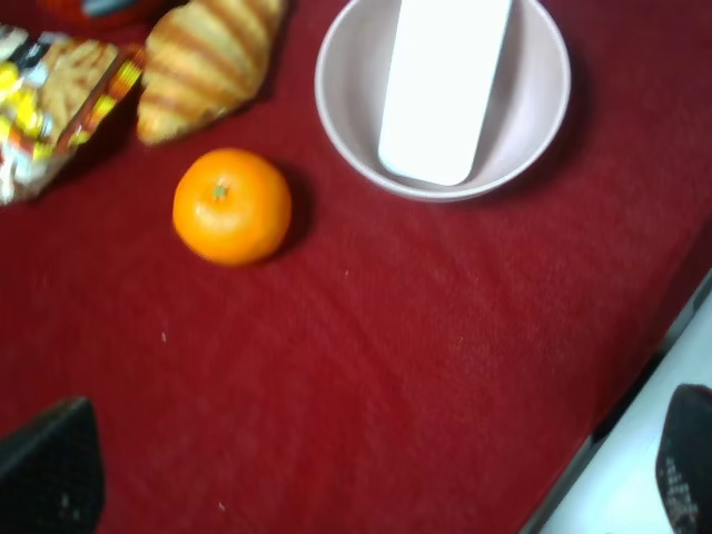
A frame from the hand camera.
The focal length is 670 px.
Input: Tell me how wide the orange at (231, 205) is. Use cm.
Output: 7.4 cm, roughly.
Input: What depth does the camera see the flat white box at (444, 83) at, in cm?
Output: The depth is 41.8 cm.
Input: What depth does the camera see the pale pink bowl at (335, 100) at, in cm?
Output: That's 42.9 cm.
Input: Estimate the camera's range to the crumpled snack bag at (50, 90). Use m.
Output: About 0.459 m.
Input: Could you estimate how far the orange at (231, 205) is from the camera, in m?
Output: It's roughly 0.418 m from the lens.
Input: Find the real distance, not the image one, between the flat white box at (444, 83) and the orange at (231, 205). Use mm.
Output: Straight line: 151 mm.
